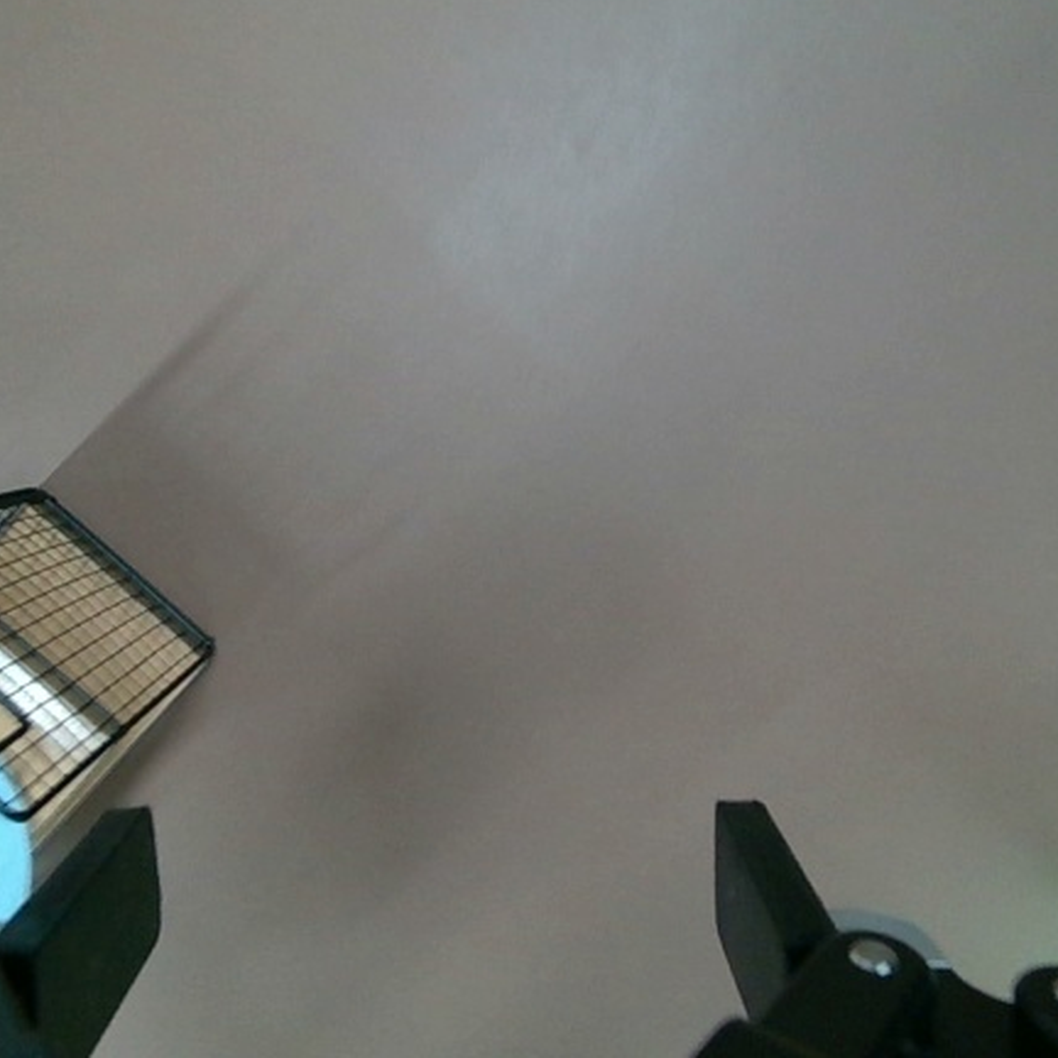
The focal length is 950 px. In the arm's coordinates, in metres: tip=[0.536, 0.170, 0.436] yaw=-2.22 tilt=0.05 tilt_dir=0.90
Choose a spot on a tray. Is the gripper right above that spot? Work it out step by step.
Tray: pixel (77, 618)
Where the gripper would land: (511, 487)
Error right in the picture ≈ -0.241 m
Error up in the picture ≈ -0.060 m
Picture right, in the arm's axes = (cos(yaw), sin(yaw)) = (cos(-2.22), sin(-2.22)) = (-0.605, -0.797)
Picture up, in the arm's axes = (-sin(yaw), cos(yaw)) = (0.797, -0.605)
Move = error right * picture right + error up * picture up = -0.241 * (-0.605, -0.797) + (-0.060) * (0.797, -0.605) = (0.098, 0.228) m
Goal = tip + move = (0.536, 0.170) + (0.098, 0.228) = (0.634, 0.398) m
Length of the move = sqrt(0.098^2 + 0.228^2) = 0.248 m
Lined up (within 0.02 m)? 0.248 >= 0.02, so no
